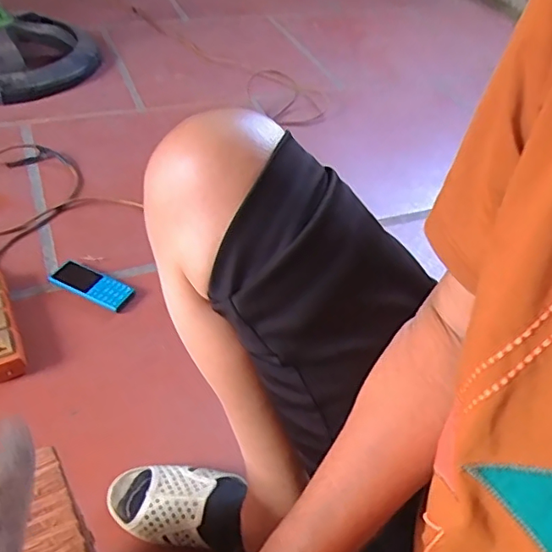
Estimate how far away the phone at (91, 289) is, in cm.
83.4
